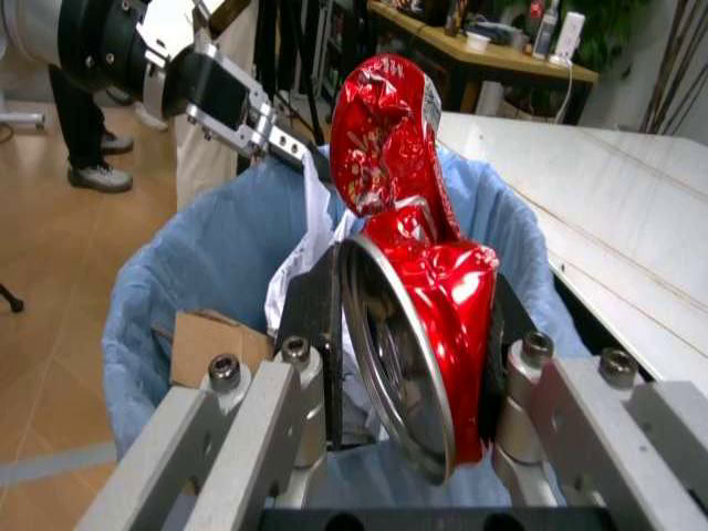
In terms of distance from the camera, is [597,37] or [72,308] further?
[597,37]

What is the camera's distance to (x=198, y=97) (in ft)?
0.889

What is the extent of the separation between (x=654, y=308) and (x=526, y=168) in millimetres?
238

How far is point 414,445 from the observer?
0.376 ft

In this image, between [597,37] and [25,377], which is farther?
[597,37]

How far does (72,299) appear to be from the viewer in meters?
1.283

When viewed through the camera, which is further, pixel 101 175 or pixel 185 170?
pixel 101 175

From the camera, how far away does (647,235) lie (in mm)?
422

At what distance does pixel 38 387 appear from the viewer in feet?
3.436

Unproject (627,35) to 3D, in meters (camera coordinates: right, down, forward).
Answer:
(1.878, -1.177, 2.396)

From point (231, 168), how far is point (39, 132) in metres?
1.737

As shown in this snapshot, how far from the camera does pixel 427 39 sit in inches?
61.90

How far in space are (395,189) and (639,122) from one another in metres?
3.090

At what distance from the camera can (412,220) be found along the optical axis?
0.122 metres

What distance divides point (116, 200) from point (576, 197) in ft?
6.269

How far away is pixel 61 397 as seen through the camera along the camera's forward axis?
103.9cm

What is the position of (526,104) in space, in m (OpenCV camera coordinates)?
(1.106, -0.771, 2.239)

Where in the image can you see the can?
(410,267)
